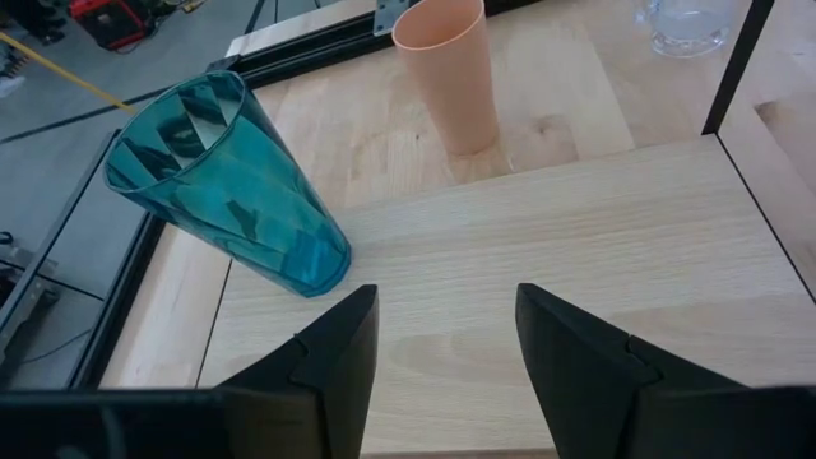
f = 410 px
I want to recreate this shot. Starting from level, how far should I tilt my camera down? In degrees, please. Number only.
50

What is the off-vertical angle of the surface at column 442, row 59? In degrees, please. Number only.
2

